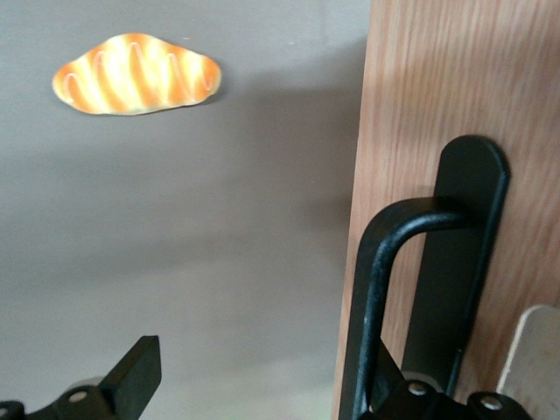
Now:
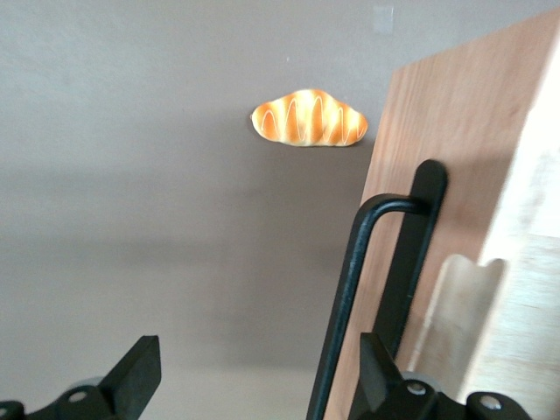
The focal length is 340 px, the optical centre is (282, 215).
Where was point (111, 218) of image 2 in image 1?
out of view
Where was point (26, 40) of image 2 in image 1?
out of view
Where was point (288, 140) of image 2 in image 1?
[113, 109]
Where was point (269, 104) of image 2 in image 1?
[72, 65]
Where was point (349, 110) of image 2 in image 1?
[186, 54]
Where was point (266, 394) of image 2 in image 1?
[192, 399]
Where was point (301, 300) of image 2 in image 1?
[201, 296]
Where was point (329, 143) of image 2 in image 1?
[171, 103]
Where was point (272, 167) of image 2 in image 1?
[114, 147]
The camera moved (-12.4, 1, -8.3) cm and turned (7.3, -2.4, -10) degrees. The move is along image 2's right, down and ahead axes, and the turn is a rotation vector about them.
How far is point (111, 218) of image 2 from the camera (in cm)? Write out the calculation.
Match in image 1: out of view, so can't triangulate
Depth ≈ 41.8 cm
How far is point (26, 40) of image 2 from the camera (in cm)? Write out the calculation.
Match in image 1: out of view, so can't triangulate
Depth ≈ 36.2 cm
